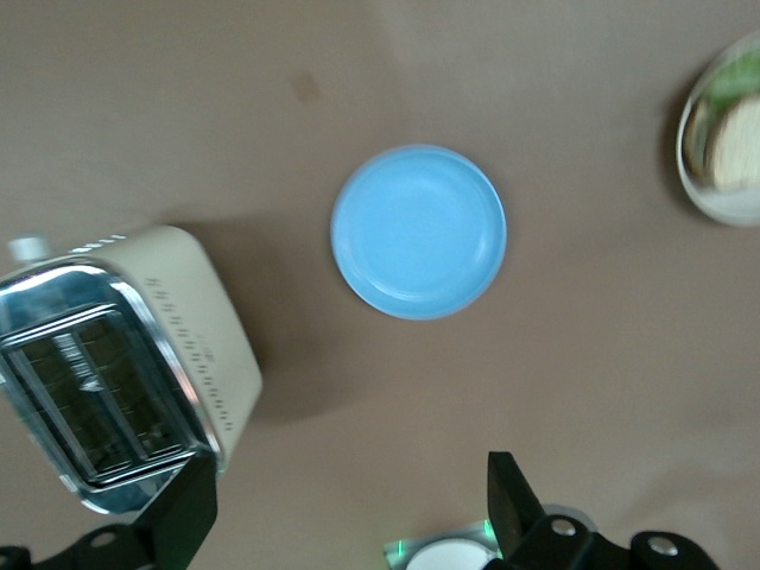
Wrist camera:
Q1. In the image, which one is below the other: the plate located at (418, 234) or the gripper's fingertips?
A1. the gripper's fingertips

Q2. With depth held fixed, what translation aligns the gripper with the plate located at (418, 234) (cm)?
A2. right: 5.1, up: 9.4

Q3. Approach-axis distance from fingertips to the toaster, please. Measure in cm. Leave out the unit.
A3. 25.5

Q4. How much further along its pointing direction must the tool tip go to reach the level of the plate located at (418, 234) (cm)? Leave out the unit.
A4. 38.9

